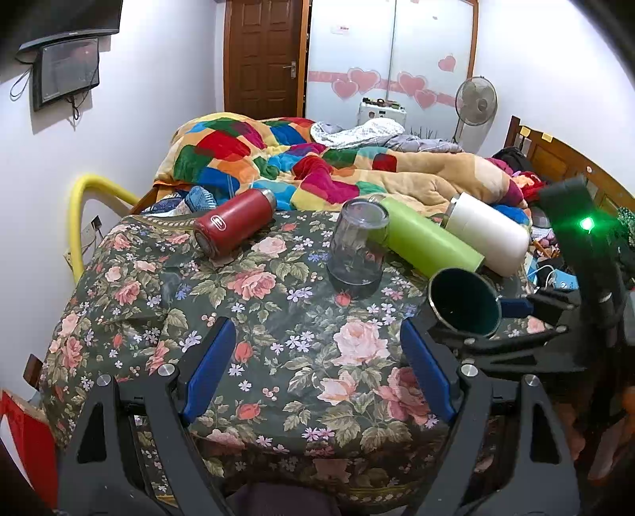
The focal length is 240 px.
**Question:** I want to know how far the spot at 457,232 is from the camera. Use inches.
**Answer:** 12.0in.

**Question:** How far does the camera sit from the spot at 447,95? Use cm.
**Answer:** 161.6cm.

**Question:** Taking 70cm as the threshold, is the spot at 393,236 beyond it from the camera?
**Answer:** No.

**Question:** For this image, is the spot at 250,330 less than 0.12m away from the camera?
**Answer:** No.

